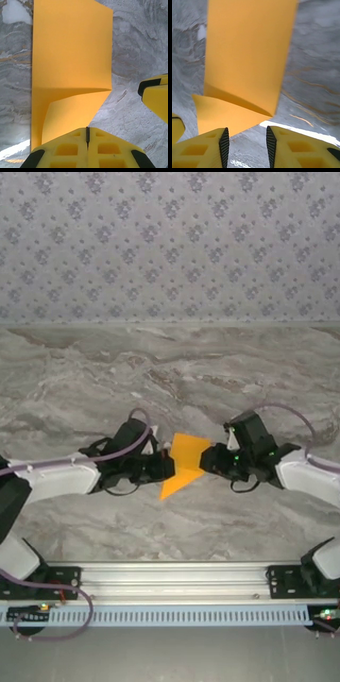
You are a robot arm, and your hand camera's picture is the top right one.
**Question:** Advance the TCP 5 inches along its approach direction: would it remain short of the paper at column 249, row 55? (yes/no)
**Answer:** no

**Question:** How far left/right must the TCP travel to sit in line with the paper at column 249, row 55? Measure in inches.
**Answer:** 0.1 inches right

